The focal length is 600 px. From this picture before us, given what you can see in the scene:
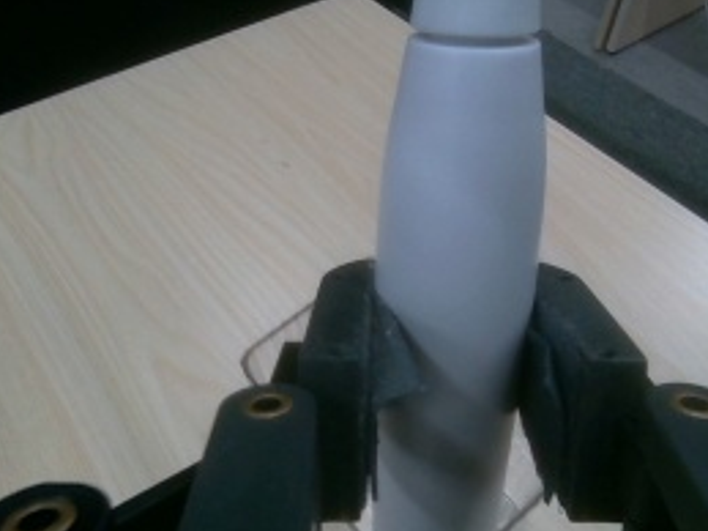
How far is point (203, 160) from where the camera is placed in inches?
17.99

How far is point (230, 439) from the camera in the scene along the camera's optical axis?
6.4 cm

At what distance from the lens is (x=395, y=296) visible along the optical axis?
0.287 ft

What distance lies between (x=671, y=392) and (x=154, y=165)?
1.438 feet

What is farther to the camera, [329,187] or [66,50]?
[66,50]

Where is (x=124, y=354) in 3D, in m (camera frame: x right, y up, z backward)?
(-0.133, -0.052, -0.354)

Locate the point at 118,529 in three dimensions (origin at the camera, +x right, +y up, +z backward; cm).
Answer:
(-2.4, -2.7, -6.3)

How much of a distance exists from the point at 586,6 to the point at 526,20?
193.2 cm

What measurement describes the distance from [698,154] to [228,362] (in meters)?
1.36

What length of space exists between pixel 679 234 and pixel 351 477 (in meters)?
0.40

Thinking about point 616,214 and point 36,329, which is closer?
point 36,329

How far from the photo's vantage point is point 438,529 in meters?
0.10

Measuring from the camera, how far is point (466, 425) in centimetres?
9.0

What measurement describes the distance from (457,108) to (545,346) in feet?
0.12

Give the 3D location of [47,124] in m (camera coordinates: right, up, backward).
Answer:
(-0.243, 0.112, -0.488)

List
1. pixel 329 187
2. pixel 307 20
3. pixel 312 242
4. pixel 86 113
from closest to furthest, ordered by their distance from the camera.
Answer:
1. pixel 312 242
2. pixel 329 187
3. pixel 86 113
4. pixel 307 20

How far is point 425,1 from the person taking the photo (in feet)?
0.25

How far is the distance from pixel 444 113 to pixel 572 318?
0.108 ft

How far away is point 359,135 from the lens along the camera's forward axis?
473mm

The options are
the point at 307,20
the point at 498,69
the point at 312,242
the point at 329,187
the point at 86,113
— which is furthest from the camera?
the point at 307,20

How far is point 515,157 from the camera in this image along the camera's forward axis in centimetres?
7.8

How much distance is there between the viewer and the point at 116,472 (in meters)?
0.31

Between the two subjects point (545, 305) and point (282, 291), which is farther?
point (282, 291)
